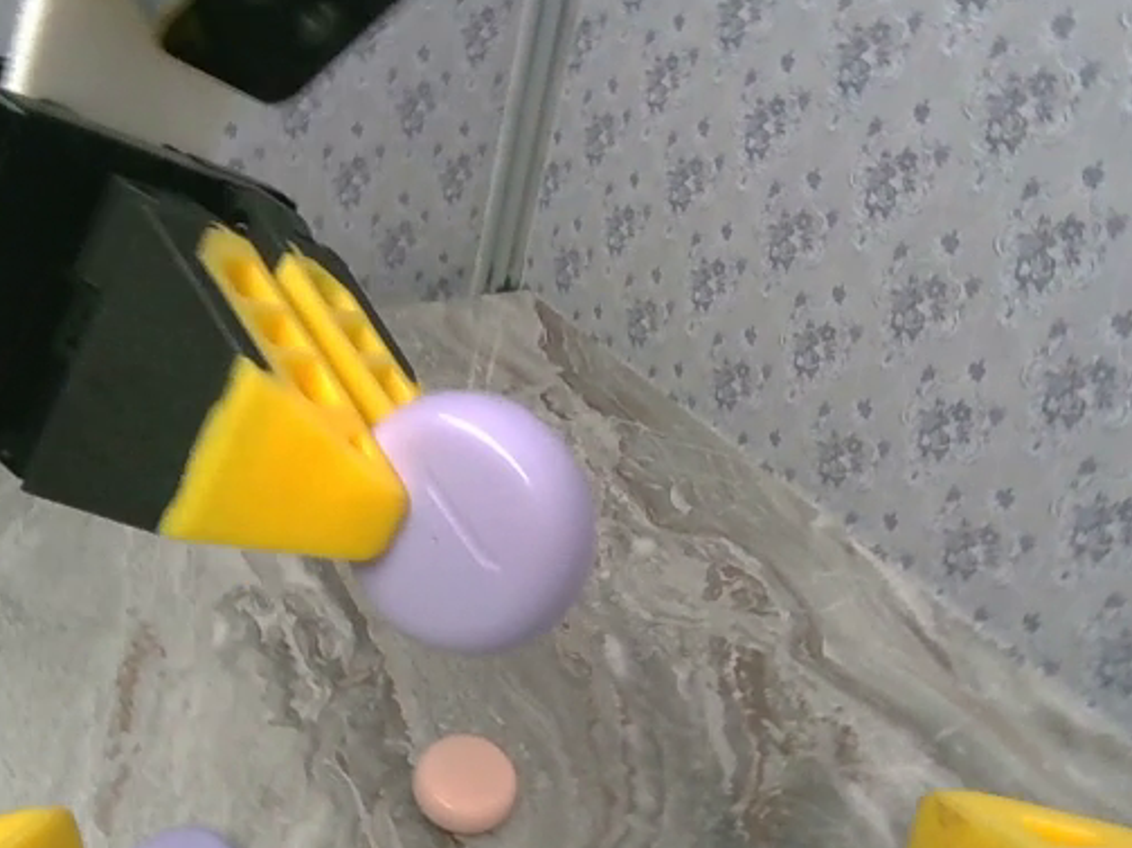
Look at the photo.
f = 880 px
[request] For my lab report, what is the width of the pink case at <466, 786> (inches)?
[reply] 1.9 inches
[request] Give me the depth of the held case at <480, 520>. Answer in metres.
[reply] 0.153 metres
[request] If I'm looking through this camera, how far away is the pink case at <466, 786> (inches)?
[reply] 16.0 inches
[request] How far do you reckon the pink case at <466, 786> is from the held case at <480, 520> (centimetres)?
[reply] 28.3 centimetres
